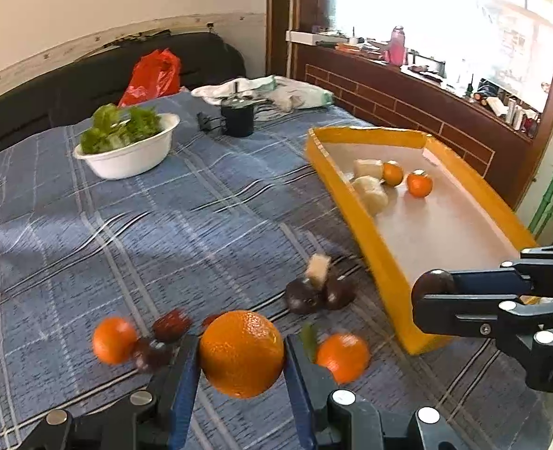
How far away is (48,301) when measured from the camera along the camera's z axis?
199 millimetres

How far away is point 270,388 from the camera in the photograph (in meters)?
0.174

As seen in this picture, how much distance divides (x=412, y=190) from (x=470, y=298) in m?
0.270

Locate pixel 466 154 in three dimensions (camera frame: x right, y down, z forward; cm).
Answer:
(65.6, -26.3, 81.9)

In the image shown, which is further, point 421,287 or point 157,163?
point 157,163

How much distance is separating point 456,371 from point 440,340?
0.152ft

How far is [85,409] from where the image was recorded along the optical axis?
0.454 feet

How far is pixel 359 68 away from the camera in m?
1.025

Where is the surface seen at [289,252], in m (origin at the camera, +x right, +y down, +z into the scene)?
(0.012, 0.025, 0.266)

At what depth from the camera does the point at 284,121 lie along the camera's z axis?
1.684 feet

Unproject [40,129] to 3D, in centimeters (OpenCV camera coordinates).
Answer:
(-109.5, -51.7, 98.5)

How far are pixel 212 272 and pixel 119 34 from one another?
1.636 metres

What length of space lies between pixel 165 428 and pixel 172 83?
1082 mm

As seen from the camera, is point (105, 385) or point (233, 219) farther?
point (233, 219)

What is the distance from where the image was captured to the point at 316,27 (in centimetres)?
120.8

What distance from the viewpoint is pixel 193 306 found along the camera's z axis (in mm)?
218

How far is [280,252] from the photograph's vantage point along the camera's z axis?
0.874 ft

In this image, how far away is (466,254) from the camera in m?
0.282

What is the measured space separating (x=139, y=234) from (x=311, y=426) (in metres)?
0.243

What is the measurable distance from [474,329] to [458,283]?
0.141 feet

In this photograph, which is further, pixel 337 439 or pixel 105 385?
pixel 105 385

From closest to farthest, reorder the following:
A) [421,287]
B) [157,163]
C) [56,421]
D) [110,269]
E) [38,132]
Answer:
[56,421] → [421,287] → [110,269] → [157,163] → [38,132]

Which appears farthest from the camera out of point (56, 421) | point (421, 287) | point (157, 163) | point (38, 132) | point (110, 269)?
point (38, 132)
